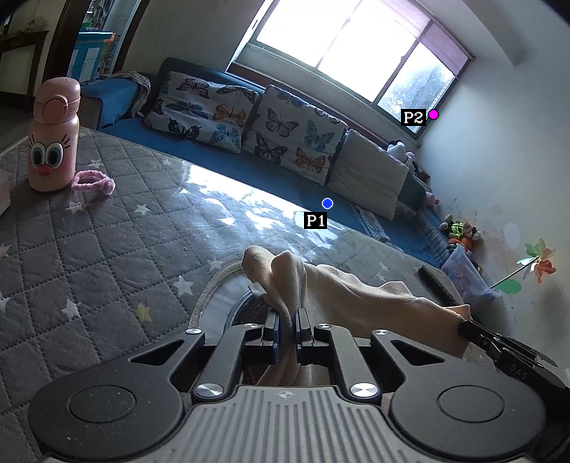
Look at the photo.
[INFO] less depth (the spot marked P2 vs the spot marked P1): spot marked P1
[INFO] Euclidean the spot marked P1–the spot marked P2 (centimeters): 207.3
